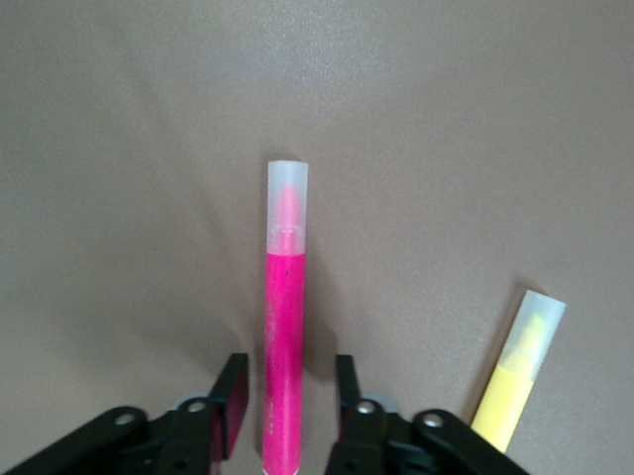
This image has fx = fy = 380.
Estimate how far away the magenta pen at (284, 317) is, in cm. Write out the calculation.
True size ~ 1.5 cm
Opposite edges: (265, 317), (303, 318)
Size in pixels = sqrt((303 - 265)**2 + (318 - 317)**2) = 38 px
Depth = focal length * true size / size in pixels = 380 * 1.5 / 38 = 15.0 cm
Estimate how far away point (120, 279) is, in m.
0.152
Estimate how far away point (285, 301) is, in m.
0.142
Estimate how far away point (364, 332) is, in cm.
16.0
